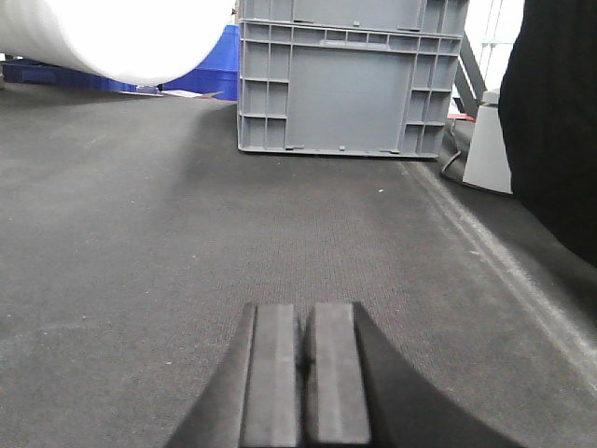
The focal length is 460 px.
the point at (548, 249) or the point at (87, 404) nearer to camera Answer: The point at (87, 404) is closer to the camera.
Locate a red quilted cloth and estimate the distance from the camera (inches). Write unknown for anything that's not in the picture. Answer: unknown
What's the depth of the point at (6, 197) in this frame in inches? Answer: 23.3 inches from the camera.
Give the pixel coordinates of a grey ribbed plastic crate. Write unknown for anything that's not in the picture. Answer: (350, 78)
